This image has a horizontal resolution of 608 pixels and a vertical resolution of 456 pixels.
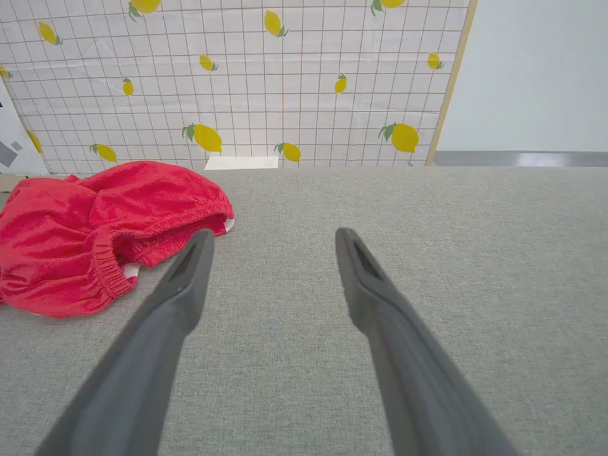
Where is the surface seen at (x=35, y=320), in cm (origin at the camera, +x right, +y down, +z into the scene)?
(-21.6, 7.6, 22.1)

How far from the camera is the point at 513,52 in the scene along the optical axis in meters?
0.962

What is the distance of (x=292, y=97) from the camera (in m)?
0.832

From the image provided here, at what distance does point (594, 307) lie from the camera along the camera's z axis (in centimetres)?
26.3

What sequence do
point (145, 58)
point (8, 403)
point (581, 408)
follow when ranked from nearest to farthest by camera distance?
point (8, 403) → point (581, 408) → point (145, 58)

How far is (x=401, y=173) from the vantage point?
44.2cm

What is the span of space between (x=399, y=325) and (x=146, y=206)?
27.6 cm

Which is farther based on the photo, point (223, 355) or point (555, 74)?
point (555, 74)

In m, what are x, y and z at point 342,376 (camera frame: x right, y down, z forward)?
(0.024, 0.097, 0.208)

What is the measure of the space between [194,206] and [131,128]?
747 millimetres

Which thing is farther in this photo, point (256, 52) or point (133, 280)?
point (256, 52)

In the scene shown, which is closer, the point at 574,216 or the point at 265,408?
the point at 265,408

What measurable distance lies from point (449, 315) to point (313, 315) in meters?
0.103

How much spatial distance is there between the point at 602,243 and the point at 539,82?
956 mm

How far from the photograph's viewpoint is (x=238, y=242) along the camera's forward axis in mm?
298

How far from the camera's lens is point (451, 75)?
2.723 feet

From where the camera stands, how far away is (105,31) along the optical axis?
684mm

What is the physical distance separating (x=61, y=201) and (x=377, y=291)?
11.18 inches

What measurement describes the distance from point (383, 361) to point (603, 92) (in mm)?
1455

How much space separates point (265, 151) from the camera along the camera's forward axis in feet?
3.035

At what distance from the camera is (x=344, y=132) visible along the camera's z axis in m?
0.904

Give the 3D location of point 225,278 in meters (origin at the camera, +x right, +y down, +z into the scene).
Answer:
(-0.068, 0.043, 0.261)

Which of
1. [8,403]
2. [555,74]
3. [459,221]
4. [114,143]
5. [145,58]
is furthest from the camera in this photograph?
[555,74]
